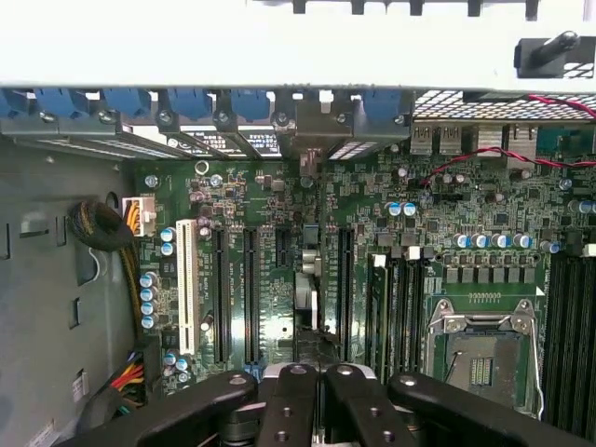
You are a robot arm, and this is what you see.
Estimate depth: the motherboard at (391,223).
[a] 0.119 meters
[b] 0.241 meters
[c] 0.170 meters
b
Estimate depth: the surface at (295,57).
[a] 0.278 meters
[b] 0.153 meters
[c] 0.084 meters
c
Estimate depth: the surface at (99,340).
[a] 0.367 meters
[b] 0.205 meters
b
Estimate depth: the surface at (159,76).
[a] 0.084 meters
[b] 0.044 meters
a
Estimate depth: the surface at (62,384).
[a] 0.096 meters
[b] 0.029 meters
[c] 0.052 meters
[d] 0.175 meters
d
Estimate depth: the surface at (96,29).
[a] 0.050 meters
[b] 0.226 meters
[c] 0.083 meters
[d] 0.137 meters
c
